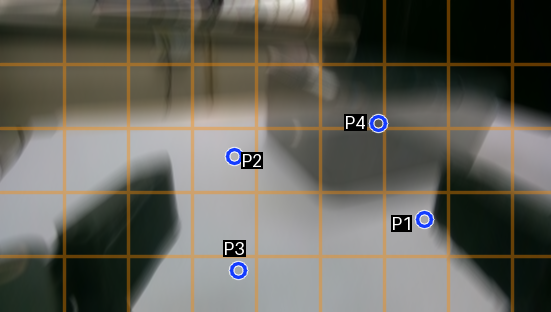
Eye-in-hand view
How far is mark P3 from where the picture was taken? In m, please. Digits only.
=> 0.190
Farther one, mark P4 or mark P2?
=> mark P2
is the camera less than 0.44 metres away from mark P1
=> Yes.
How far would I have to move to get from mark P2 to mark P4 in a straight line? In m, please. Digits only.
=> 0.164
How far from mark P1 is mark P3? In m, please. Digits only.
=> 0.172
